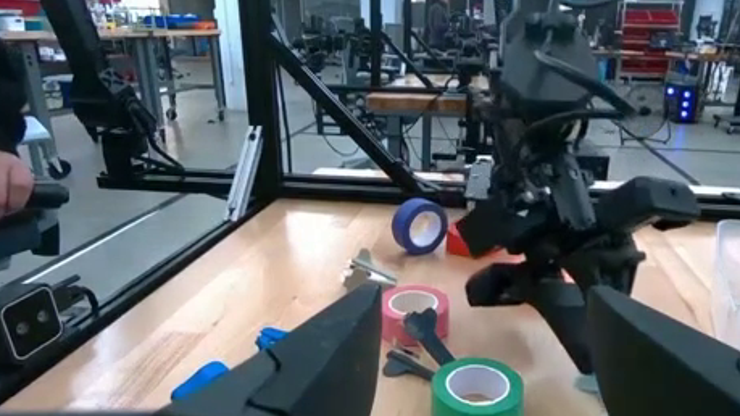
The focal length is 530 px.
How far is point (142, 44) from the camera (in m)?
3.578
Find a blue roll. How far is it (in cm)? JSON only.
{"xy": [434, 231], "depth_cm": 60.2}
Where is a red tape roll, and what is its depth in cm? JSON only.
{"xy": [408, 297], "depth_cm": 46.1}
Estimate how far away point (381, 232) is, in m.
0.667
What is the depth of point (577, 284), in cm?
36.7
